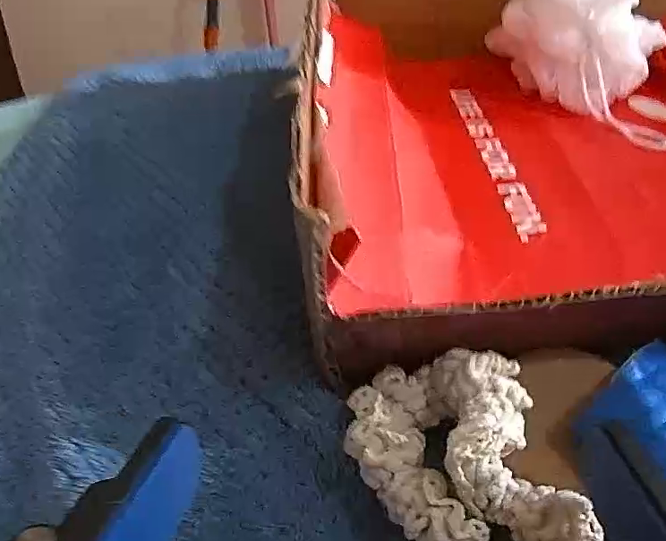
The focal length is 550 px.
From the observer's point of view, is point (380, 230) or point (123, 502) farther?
point (380, 230)

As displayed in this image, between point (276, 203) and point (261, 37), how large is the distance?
1.16 m

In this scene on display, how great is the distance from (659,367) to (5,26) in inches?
64.66

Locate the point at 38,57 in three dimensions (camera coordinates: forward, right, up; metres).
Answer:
(1.305, -0.834, 0.586)

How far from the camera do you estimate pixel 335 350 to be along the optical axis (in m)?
0.15

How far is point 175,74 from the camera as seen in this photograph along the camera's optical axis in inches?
14.44

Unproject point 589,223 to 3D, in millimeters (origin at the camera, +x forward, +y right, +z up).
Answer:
(206, 103, 19)

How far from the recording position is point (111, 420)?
154 millimetres

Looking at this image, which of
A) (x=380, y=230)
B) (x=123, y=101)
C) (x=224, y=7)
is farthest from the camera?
(x=224, y=7)

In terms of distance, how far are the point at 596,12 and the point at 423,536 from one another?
27.5cm

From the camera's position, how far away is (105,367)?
0.17 metres

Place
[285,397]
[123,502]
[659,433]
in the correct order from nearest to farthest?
[123,502]
[659,433]
[285,397]

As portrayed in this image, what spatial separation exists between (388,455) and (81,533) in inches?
2.88

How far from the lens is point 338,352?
0.483 feet

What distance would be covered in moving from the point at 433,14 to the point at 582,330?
0.859 feet

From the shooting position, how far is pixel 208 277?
0.20 meters

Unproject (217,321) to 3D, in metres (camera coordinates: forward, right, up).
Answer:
(0.185, -0.039, -0.017)

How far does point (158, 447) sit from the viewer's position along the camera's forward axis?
95mm

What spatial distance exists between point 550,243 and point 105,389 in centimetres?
16.7

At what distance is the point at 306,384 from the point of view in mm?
162

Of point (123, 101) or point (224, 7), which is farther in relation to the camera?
point (224, 7)

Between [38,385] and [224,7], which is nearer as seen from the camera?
[38,385]

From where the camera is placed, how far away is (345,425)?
0.492ft
